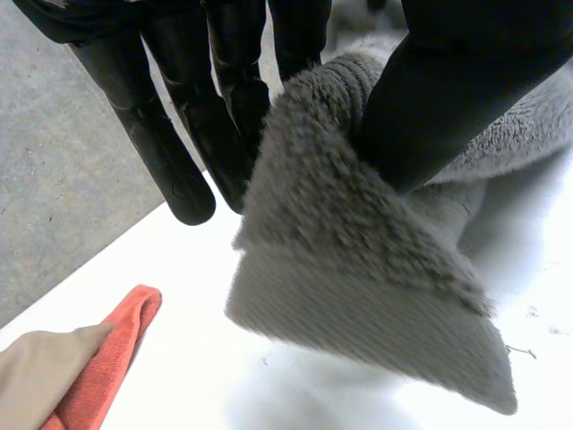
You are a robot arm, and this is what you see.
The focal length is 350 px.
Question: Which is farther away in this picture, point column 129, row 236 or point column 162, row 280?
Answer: point column 129, row 236

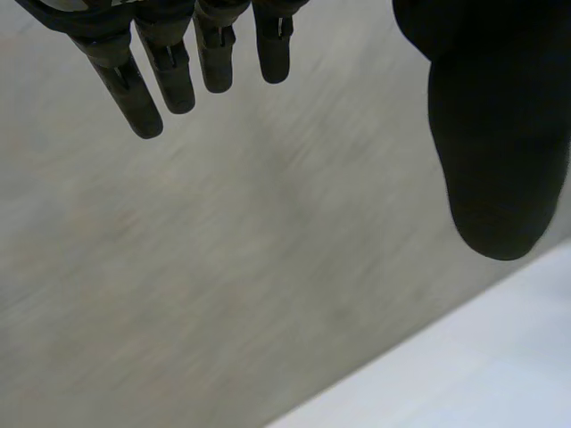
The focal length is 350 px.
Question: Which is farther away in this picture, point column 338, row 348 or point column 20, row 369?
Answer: point column 338, row 348

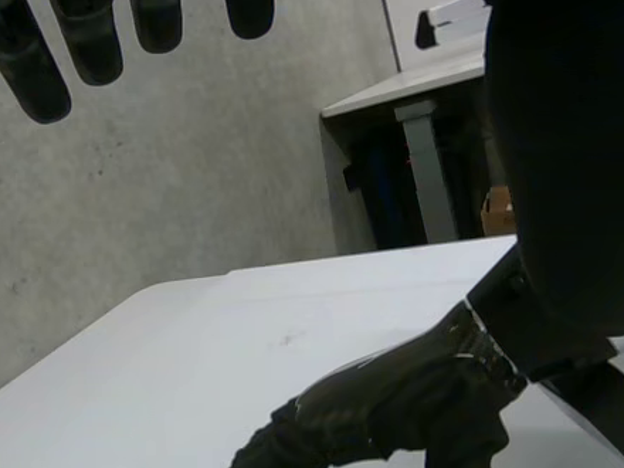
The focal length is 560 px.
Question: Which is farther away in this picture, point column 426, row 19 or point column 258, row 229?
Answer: point column 426, row 19

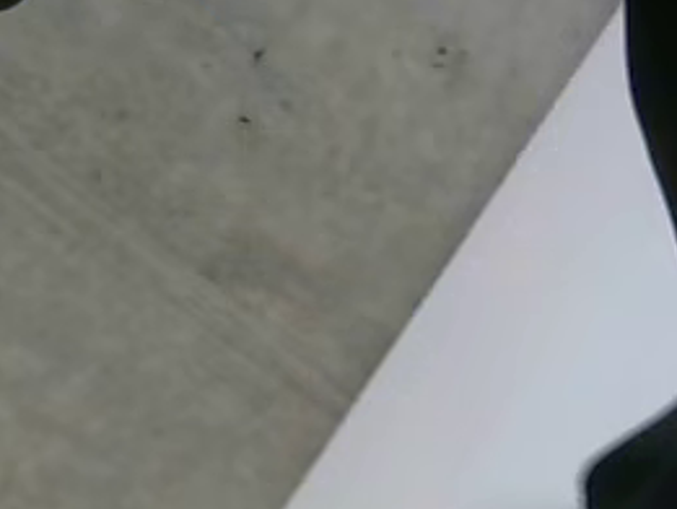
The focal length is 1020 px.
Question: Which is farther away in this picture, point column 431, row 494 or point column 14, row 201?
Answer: point column 14, row 201

